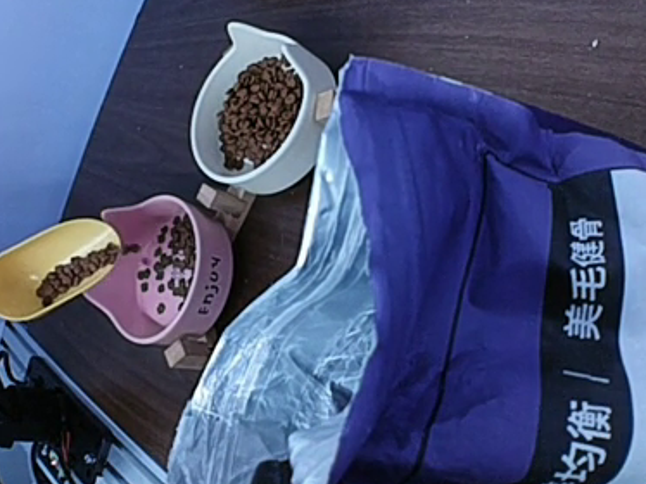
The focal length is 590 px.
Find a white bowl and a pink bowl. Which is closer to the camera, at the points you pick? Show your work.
White bowl: pixel (297, 156), depth ≈ 43.0 cm
Pink bowl: pixel (132, 308), depth ≈ 50.8 cm
Comparison: 43.0 < 50.8
Closer: white bowl
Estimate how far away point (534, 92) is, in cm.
36.0
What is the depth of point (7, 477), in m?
0.635
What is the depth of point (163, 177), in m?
0.593
